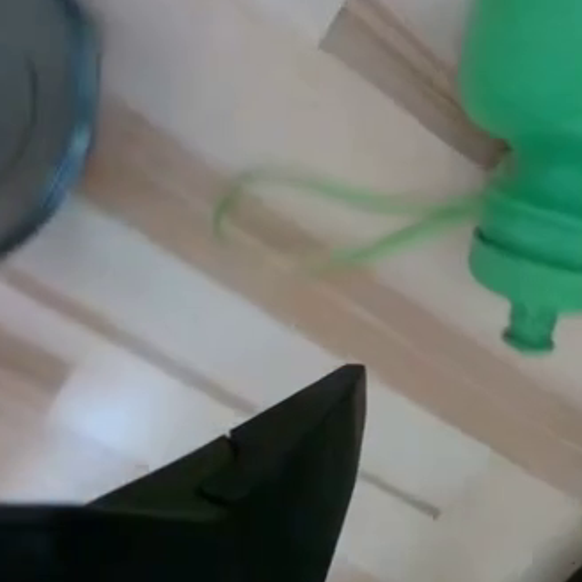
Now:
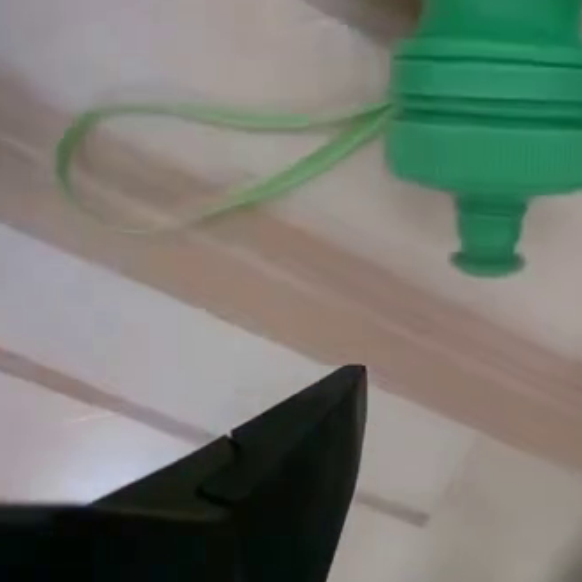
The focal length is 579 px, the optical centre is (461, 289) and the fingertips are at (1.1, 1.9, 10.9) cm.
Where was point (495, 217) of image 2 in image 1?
[539, 318]
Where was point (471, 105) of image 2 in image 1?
[534, 248]
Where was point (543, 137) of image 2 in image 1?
[581, 278]
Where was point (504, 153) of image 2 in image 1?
[553, 285]
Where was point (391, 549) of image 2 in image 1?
[407, 533]
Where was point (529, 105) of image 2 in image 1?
[575, 255]
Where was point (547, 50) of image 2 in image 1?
out of view
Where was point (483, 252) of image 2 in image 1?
[527, 337]
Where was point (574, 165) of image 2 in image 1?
out of view
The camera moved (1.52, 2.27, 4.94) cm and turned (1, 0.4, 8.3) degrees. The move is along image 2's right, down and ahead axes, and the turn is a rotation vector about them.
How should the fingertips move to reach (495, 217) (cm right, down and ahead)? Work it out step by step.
Match in image 1: (539, 318)
Lens distortion: small
With the camera's turn undone = (539, 318) rotated by (-1, -0.4, -8.3) degrees = (539, 317)
Parallax in y = 317 − 217 = 100 px
Pixels from centre = 317 − 289 = 28 px
Depth = (focal length × move down − pixels from centre × move ahead) / parallax = (579 × 2.27 − 28 × 4.94) / 100 = (1314.33 − 138.32) / 100 = 1176.01 / 100 = 11.8 cm
Right of the camera = (x − centre x) × depth / focal length = (495 − 461) × 11.8 / 579 = 0.7 cm
Down from the camera = (y − centre y) × depth / focal length = (217 − 289) × 11.8 / 579 = -1.5 cm
Offset = (right, down, depth) − fingertips = (0.7, -1.5, 11.8) − (1.1, 1.9, 10.9) = (-0.4, -3.4, 0.9) cm
Between the fingers? no
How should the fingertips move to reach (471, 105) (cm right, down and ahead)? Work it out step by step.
Match in image 1: (534, 248)
Lens distortion: small
With the camera's turn undone = (534, 248) rotated by (-1, -0.4, -8.3) degrees = (524, 248)
Parallax in y = 248 − 105 = 143 px
Pixels from centre = 248 − 289 = -41 px
Depth = (focal length × move down − pixels from centre × move ahead) / parallax = (579 × 2.27 − (-41) × 4.94) / 143 = (1314.33 − (-202.54)) / 143 = 1516.87 / 143 = 10.6 cm
Right of the camera = (x − centre x) × depth / focal length = (471 − 461) × 10.6 / 579 = 0.2 cm
Down from the camera = (y − centre y) × depth / focal length = (105 − 289) × 10.6 / 579 = -3.4 cm
Offset = (right, down, depth) − fingertips = (0.2, -3.4, 10.6) − (1.1, 1.9, 10.9) = (-0.9, -5.3, -0.3) cm
Between the fingers? no
